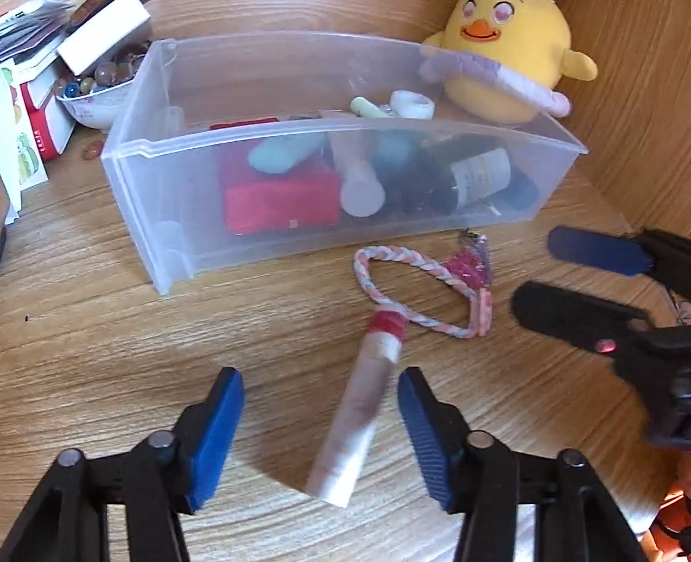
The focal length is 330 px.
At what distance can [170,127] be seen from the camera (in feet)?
0.629

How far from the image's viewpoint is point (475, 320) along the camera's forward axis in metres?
0.153

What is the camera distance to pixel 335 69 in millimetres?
229

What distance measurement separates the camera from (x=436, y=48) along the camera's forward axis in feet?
0.779

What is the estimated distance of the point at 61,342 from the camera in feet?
0.369

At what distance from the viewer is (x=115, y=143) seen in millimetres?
80

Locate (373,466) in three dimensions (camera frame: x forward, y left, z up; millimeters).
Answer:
(112, -12, -70)

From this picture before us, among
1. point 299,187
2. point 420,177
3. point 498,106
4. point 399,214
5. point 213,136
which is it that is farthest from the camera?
point 498,106

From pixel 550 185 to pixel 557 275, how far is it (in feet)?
0.201

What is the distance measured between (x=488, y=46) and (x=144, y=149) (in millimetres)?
320

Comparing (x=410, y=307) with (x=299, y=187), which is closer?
(x=299, y=187)

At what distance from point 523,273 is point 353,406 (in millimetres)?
141

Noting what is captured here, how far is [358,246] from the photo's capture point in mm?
176

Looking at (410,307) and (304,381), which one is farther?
(410,307)

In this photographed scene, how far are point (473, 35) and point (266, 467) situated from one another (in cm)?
38.3

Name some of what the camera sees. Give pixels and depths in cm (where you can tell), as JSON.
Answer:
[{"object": "white tube", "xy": [354, 428], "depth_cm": 10.9}, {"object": "red pouch", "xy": [279, 199], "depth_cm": 12.8}, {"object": "desk", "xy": [50, 352], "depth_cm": 10.8}, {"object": "clear bin", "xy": [430, 130]}]

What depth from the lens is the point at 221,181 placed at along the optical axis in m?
0.108

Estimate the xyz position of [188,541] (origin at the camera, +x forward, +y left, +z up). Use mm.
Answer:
(81, 54, -93)
